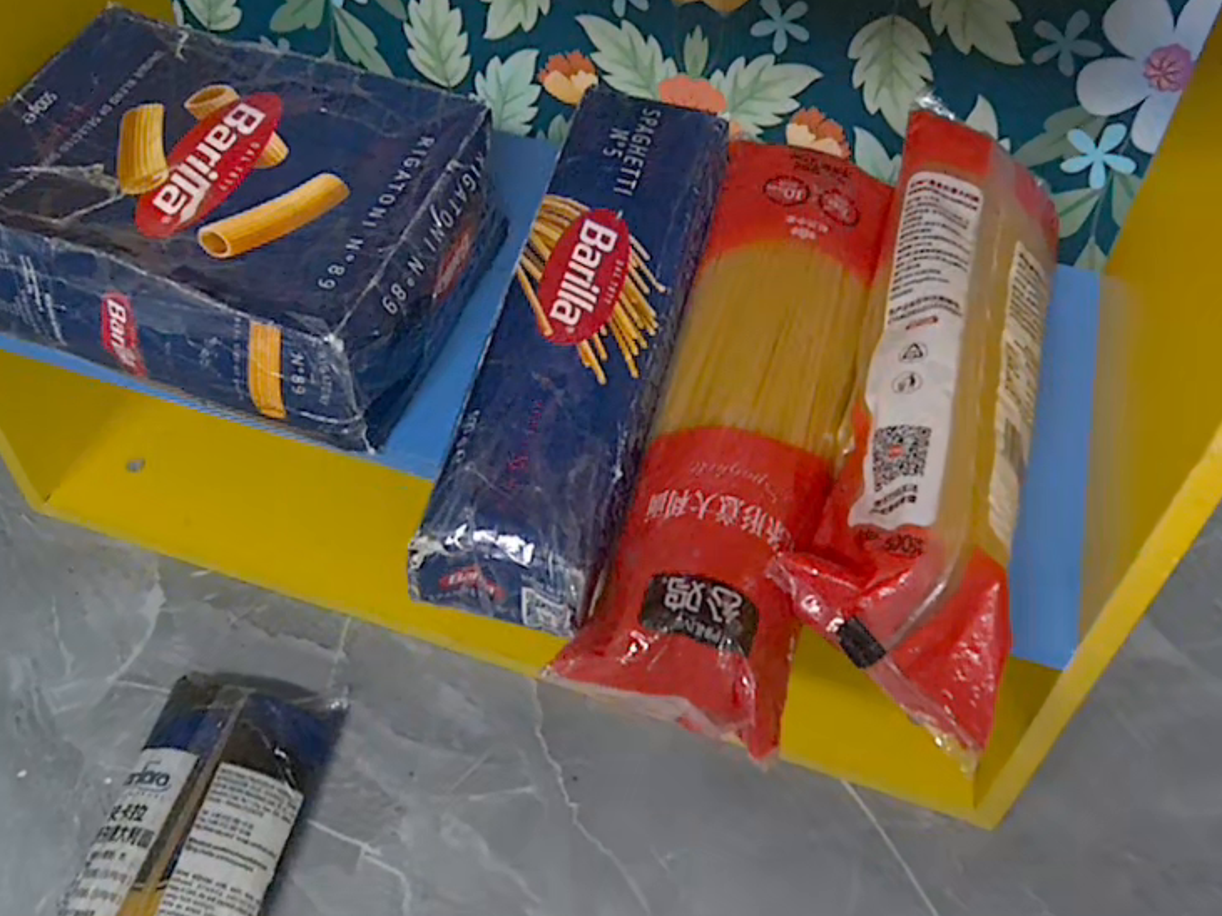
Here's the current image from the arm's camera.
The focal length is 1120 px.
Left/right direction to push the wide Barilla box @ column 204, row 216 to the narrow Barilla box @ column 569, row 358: right.
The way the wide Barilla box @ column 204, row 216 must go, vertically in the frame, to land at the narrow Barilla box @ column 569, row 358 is down.
